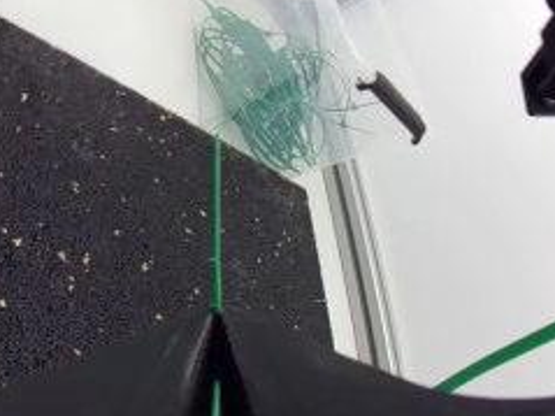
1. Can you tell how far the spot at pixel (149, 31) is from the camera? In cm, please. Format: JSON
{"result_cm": 49.9}
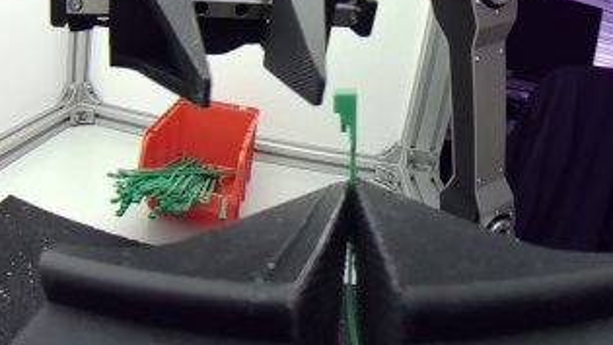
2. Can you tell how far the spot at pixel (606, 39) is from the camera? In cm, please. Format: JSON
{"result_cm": 232.0}
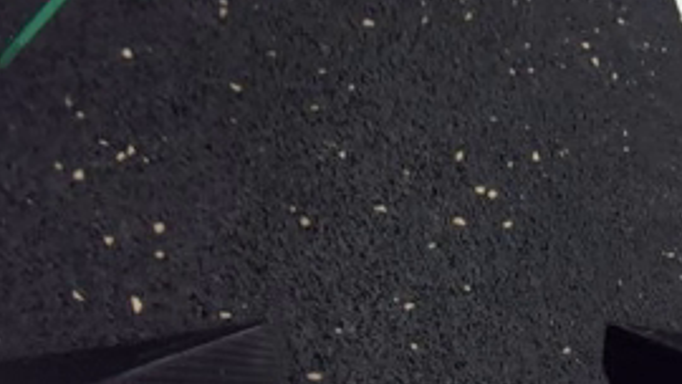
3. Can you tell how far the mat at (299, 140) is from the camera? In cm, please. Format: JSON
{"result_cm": 25.5}
